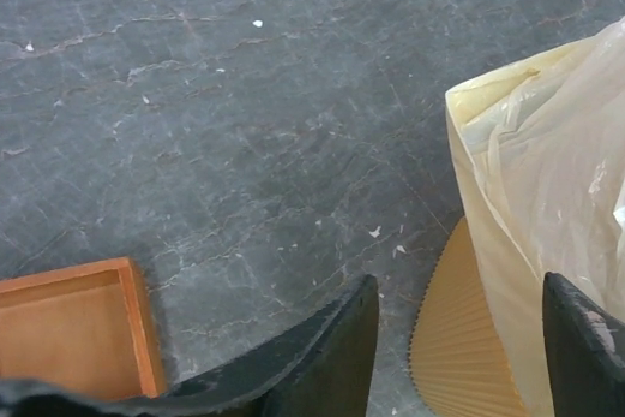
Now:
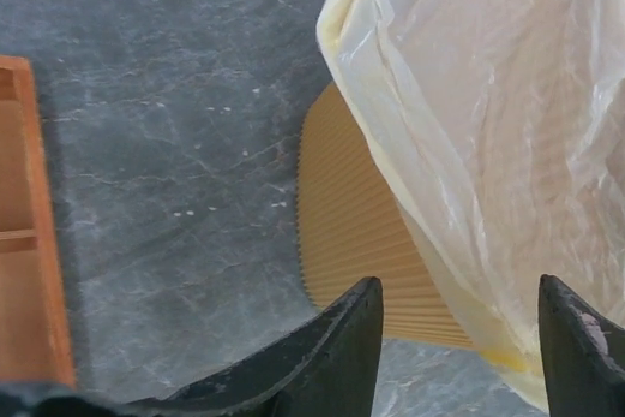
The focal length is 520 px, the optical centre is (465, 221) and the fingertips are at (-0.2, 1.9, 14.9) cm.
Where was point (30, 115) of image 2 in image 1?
[132, 305]
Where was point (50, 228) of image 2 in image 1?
[162, 381]
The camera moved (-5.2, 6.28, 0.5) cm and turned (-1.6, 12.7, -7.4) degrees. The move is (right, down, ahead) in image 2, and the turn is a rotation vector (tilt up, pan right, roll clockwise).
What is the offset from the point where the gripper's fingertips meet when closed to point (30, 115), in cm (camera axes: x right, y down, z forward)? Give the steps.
Match in image 1: (132, 305)
Lens distortion: small
Corrected for the turn = (132, 305) rotated by (1.6, -12.7, 7.4) degrees = (-69, 245)
Parallax in y = 245 - 115 = 130 px
Pixels from centre = 245 - 221 = 24 px
Depth = (focal length * move down - pixels from centre * move ahead) / parallax = (520 * 6.28 - 24 * 0.5) / 130 = (3265.6 - 12) / 130 = 3253.6 / 130 = 25.0 cm
Right of the camera ~ -21.2 cm
Down from the camera ~ -5.2 cm
Offset = (right, down, depth) - fingertips = (-21.2, -5.2, 25.0) - (-0.2, 1.9, 14.9) = (-21.0, -7.1, 10.1) cm
Is that point where the fingertips would close? no
